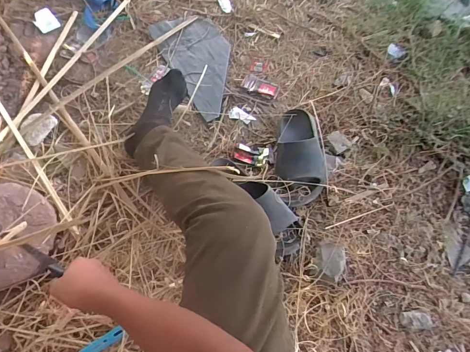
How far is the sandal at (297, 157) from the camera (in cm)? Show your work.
Opposite edges: (288, 110), (307, 204)
Actual span ≈ 24.4 cm
Apparent span = √((307 − 288)² + (204 − 110)²) = 96 px
Focal length ≈ 340 px
Distance = focal length × actual span / apparent span = 340 × 24.4 / 96 = 86.4 cm
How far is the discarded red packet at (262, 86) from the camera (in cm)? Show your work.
Opposite edges: (243, 80), (277, 95)
Actual span ≈ 11.1 cm
Apparent span = √((277 − 243)² + (95 − 80)²) = 37 px
Distance = focal length × actual span / apparent span = 340 × 11.1 / 37 = 102.0 cm
